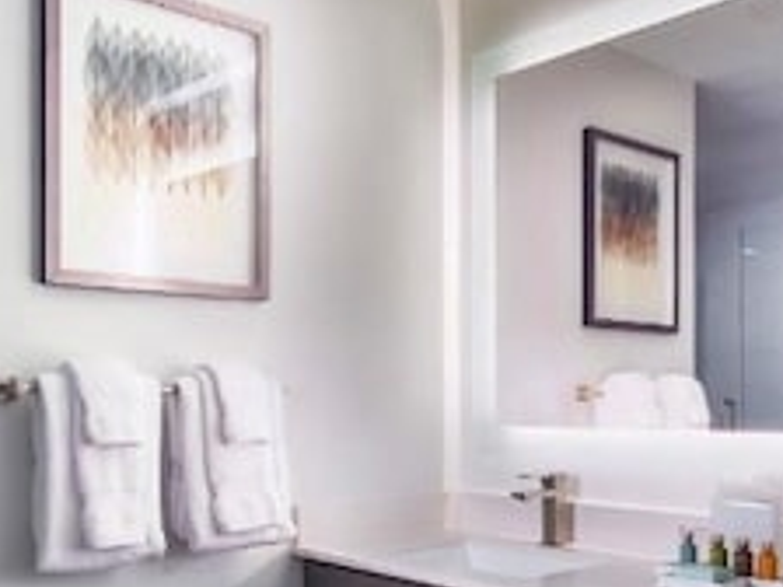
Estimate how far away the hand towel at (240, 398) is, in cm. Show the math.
Endpoints: (239, 363), (239, 444)
Physical size ~ 17.7 cm
Size in pixels = 444 - 363 = 81 px
Focal length ~ 960 px
Distance = focal length * physical size / size in pixels = 960 * 17.7 / 81 = 209.8 cm
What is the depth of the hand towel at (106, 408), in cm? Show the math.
Endpoints: (74, 396), (160, 396)
Physical size ~ 16.9 cm
Size in pixels = 160 - 74 = 86 px
Distance = focal length * physical size / size in pixels = 960 * 16.9 / 86 = 188.7 cm
